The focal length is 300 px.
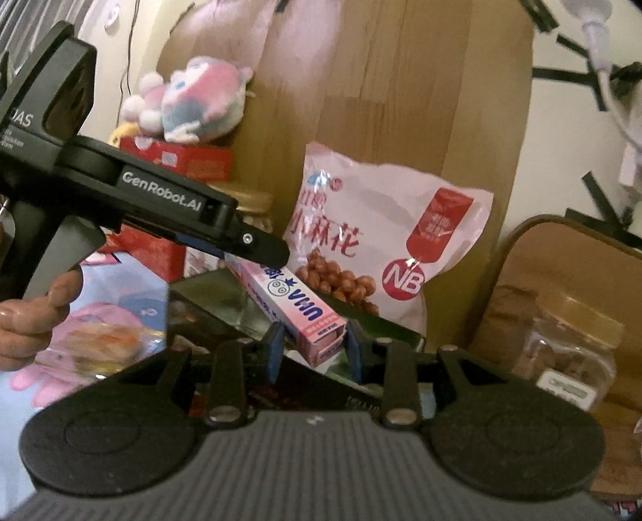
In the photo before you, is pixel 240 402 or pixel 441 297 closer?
pixel 240 402

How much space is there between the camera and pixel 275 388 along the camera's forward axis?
0.599 feet

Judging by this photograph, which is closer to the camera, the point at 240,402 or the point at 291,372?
the point at 240,402

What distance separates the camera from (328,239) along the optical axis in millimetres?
318

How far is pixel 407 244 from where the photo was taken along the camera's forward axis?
0.971ft

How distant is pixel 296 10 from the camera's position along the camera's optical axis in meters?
0.358

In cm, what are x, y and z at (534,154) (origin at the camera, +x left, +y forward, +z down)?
(-24.8, 25.5, -11.9)

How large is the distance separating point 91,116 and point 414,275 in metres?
0.830

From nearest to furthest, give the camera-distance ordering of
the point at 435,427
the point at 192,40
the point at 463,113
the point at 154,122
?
the point at 435,427
the point at 463,113
the point at 154,122
the point at 192,40

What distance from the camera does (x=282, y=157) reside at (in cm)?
41.5

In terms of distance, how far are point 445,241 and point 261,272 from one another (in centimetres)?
21.2

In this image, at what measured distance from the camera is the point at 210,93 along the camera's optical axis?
0.355 meters

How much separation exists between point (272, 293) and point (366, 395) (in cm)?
8.0

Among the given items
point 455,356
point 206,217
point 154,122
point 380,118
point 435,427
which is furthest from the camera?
point 154,122

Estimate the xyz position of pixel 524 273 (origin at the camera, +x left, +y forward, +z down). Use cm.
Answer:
(-23.0, 26.9, 1.6)

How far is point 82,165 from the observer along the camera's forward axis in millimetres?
88

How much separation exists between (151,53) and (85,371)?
0.790 meters

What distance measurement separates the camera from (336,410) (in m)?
0.166

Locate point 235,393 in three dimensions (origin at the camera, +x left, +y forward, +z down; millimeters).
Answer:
(19, 65, 32)

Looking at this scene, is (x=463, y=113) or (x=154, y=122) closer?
(x=463, y=113)

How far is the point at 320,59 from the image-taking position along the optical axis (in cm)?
35.7

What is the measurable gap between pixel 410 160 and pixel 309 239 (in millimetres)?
153

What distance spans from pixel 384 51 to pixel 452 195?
0.208m
